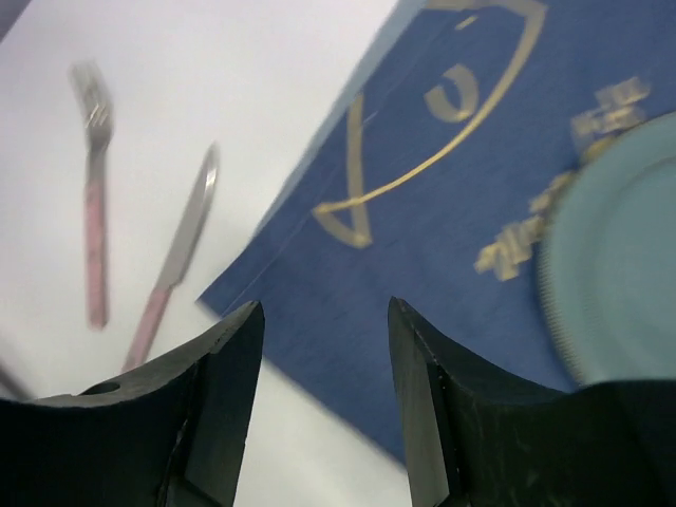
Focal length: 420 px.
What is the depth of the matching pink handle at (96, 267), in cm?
34.9
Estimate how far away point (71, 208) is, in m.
0.34
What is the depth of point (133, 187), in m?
0.34
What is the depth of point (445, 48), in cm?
30.1
